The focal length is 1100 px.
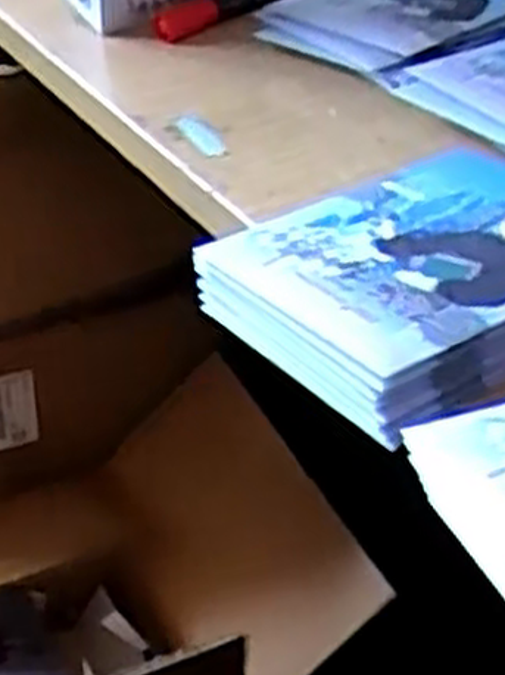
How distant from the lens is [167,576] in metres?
0.858

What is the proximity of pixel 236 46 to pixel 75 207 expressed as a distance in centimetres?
20.3

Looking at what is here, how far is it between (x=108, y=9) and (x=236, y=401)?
357mm

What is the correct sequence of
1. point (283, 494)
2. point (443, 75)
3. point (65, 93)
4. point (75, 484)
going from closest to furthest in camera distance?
point (443, 75)
point (65, 93)
point (283, 494)
point (75, 484)

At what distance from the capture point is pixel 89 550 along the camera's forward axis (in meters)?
0.843

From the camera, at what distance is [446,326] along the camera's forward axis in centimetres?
37.5

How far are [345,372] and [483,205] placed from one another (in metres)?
0.109

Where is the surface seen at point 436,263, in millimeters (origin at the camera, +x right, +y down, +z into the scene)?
(66, -27, 405)

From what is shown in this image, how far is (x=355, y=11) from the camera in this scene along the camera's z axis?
609 mm

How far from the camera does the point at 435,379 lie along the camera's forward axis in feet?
1.225

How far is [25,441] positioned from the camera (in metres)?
0.908

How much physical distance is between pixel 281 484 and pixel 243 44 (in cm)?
35.3

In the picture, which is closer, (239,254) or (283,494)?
(239,254)

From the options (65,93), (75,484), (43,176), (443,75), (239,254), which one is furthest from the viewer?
(75,484)

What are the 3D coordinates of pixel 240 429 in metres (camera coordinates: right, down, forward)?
(-0.010, 0.074, 0.887)

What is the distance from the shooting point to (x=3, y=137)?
0.739 metres

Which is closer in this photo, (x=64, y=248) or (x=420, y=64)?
(x=420, y=64)

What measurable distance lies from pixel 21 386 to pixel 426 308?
54.9 centimetres

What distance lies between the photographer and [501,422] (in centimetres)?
34.2

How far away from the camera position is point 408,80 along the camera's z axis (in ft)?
1.816

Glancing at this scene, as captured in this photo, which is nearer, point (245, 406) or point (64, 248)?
point (64, 248)

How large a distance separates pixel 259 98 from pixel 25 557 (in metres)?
0.407

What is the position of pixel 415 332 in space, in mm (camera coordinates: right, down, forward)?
(54, -2, 371)
